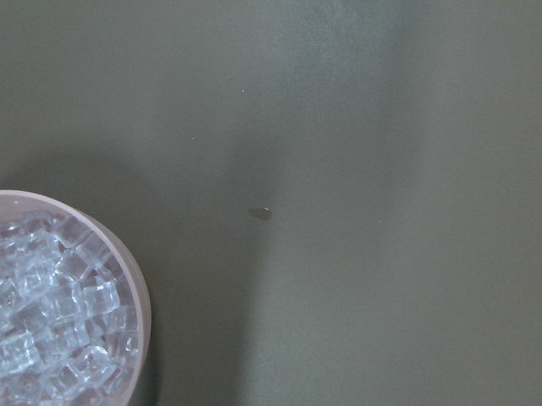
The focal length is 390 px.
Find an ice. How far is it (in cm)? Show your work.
Position in the image: (100, 298)
Edge pixels: (86, 302), (117, 294)
Size in pixels = √((117 − 86)² + (302 − 294)²) = 32 px
True size ≈ 2.5 cm
Distance = focal length × true size / size in pixels = 390 × 2.5 / 32 = 30.5 cm
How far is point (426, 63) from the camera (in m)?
0.37
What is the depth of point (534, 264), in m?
0.36
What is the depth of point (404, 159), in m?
0.36
